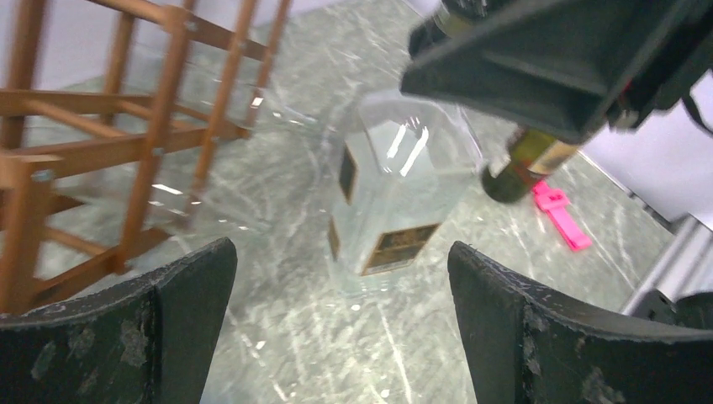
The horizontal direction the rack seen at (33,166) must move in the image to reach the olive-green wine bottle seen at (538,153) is right.
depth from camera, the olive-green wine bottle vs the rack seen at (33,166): farther
